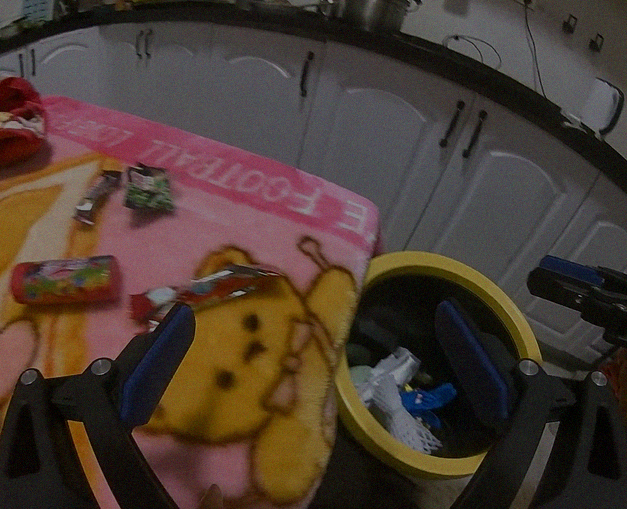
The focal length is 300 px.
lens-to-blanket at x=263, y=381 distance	16.6 cm
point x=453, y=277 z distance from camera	35.9 cm
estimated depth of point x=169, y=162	30.4 cm
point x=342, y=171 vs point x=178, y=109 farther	point x=178, y=109
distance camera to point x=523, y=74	77.1 cm
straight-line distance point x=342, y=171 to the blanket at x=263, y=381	72.4 cm
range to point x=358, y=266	26.0 cm
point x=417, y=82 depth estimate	57.3 cm
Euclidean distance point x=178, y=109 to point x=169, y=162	84.3 cm
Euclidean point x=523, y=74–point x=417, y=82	67.6 cm
